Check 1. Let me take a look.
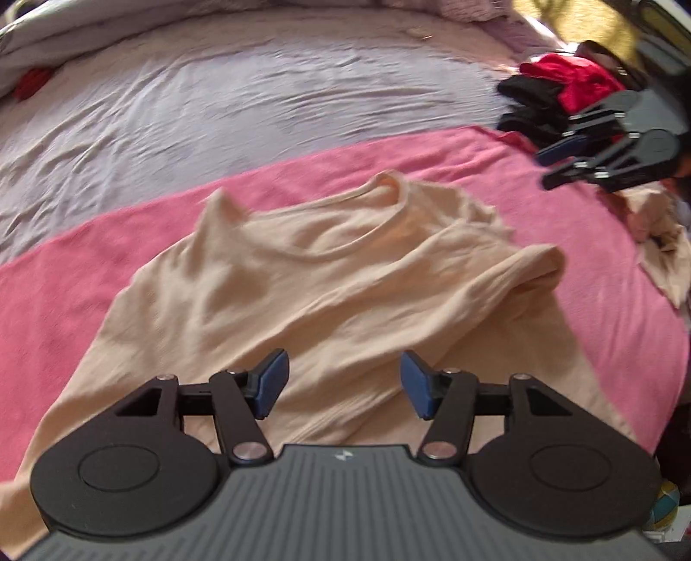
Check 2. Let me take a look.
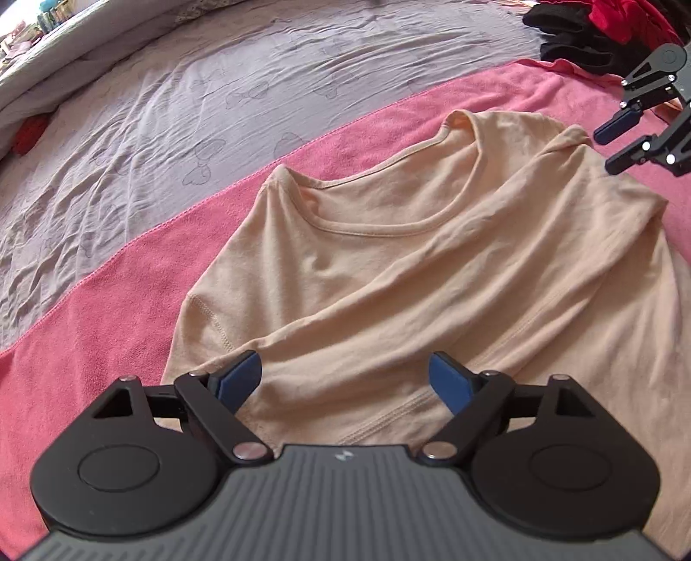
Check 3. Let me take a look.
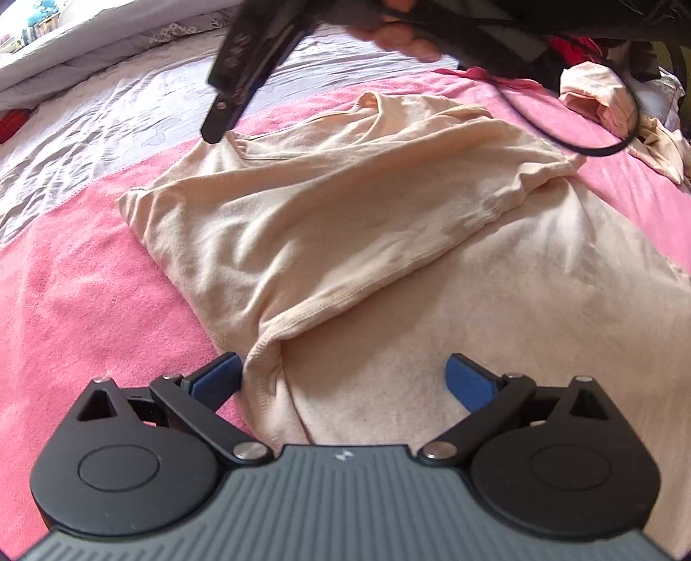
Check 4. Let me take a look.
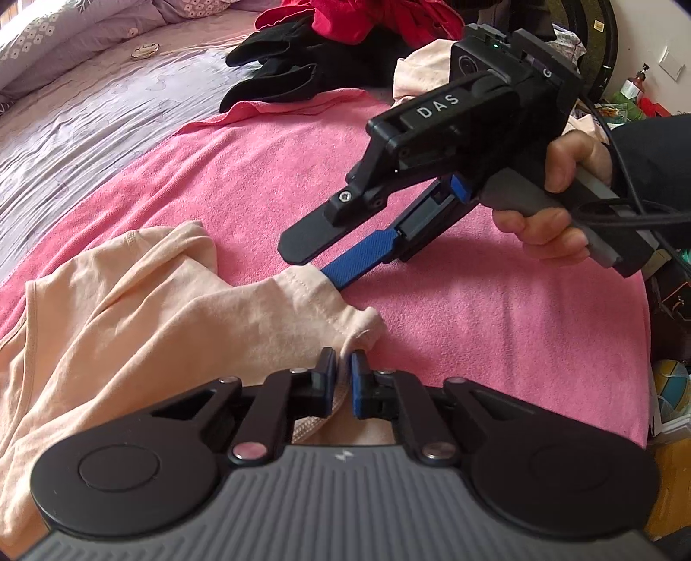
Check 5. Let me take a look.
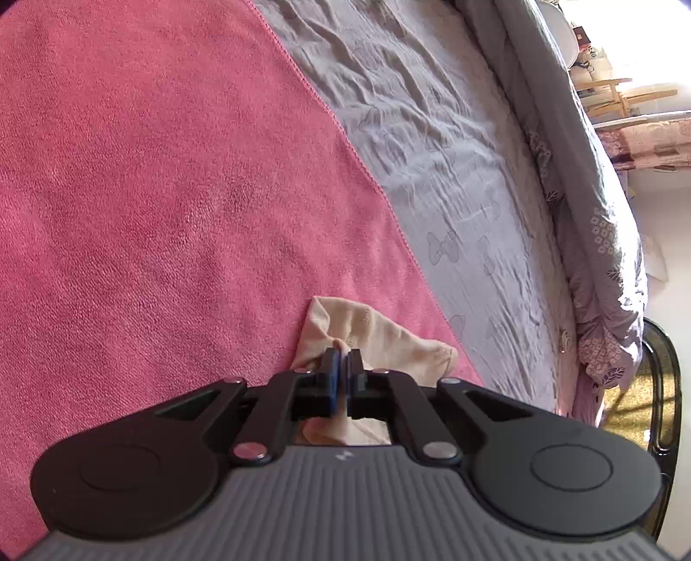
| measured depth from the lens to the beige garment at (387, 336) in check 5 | 21.1 cm |
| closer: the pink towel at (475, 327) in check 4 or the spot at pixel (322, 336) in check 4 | The spot at pixel (322, 336) in check 4 |
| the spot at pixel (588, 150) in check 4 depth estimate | 13.9 cm |
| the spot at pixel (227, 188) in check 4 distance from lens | 25.4 cm |
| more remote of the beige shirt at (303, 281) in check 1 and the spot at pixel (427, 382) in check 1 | The beige shirt at (303, 281) in check 1 |
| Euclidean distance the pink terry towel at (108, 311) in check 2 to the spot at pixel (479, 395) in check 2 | 25.5 cm |
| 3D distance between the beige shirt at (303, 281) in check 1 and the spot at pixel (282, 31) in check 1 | 56.8 cm |
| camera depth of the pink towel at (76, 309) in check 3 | 15.5 cm |
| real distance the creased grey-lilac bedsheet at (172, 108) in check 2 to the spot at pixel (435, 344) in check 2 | 39.1 cm |
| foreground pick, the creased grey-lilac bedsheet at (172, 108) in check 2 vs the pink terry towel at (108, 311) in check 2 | The pink terry towel |
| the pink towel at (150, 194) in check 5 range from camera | 11.8 cm |
